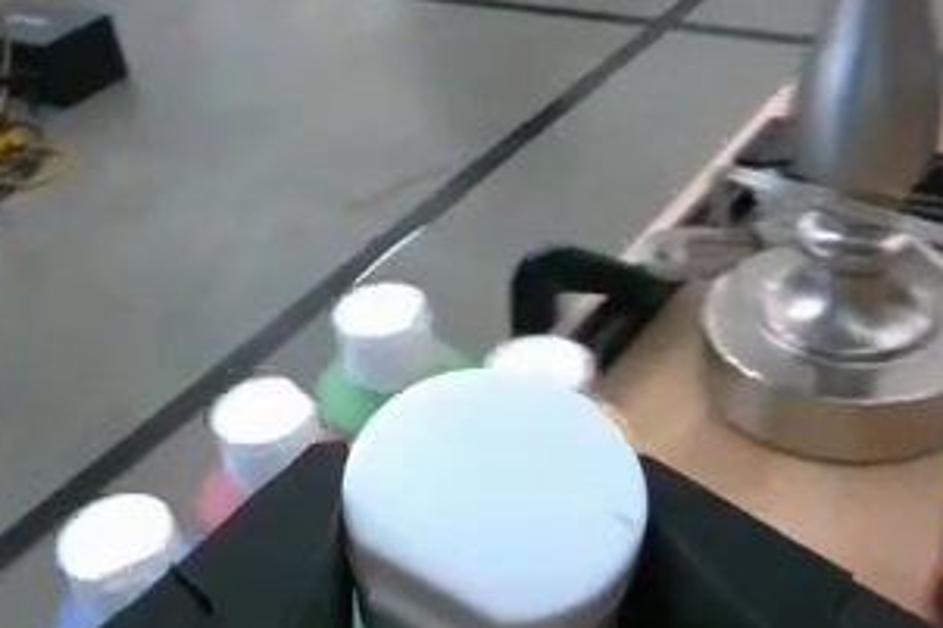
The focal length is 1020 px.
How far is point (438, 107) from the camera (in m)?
2.762
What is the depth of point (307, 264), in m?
2.231
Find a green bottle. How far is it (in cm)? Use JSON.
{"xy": [394, 354], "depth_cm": 29.1}
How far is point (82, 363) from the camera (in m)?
2.053
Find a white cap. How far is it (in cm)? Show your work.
Location: (491, 476)
Opposite edges: (344, 505), (622, 589)
Size in pixels = sqrt((622 - 344)^2 + (589 - 505)^2) = 290 px
Physical size ≈ 2.2 cm
Depth = focal length * physical size / size in pixels = 1020 * 2.2 / 290 = 7.7 cm
